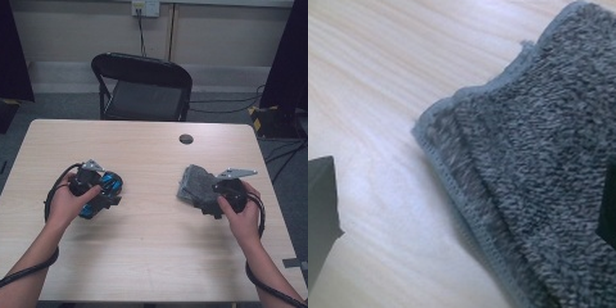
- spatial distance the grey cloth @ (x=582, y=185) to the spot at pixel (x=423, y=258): 7.6cm
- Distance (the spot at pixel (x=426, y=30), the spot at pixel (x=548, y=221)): 15.6cm
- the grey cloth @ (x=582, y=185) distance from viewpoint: 13.7cm
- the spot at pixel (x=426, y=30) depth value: 23.8cm
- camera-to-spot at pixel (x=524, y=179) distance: 15.1cm
